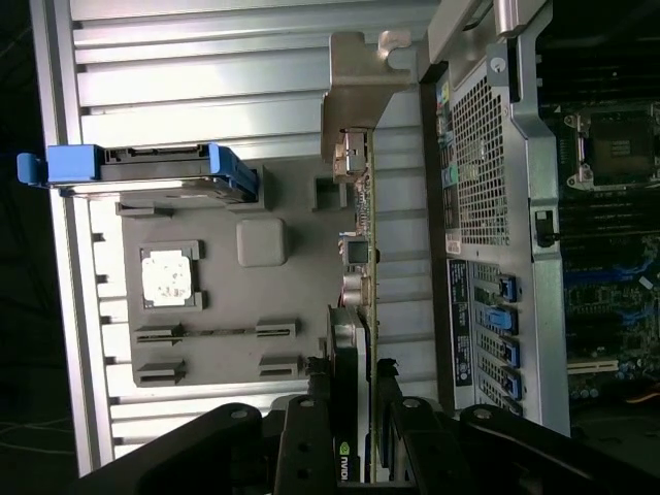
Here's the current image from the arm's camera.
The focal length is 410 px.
### Could you estimate how far the surface at column 70, row 248 is from the camera in centimetres? Number only.
38.6

### the surface at column 534, row 170 vs the surface at column 260, row 208, which is further away
surface at column 260, row 208

### At what distance from the camera does the surface at column 641, row 380 appear in centimetres? Number only.
37.5

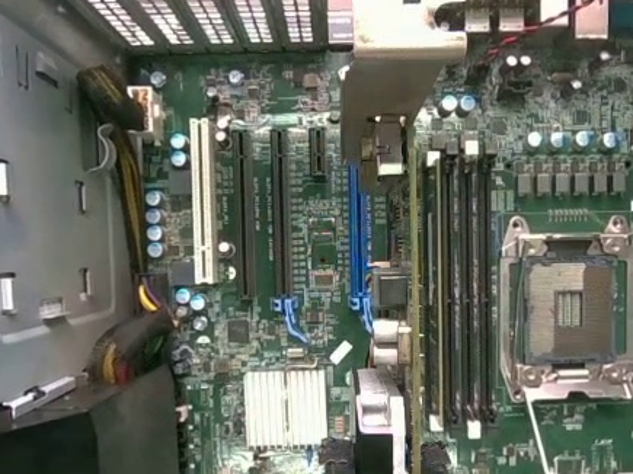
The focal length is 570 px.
### Could you estimate how far the surface at column 588, row 122 is from the camera in centimetres? Number only.
31.0

### the surface at column 2, row 3 vs the surface at column 335, row 378, which is further away
surface at column 335, row 378

### At what distance from the camera does the green motherboard near column 323, row 223 appear in centimetres? Number only.
31.3

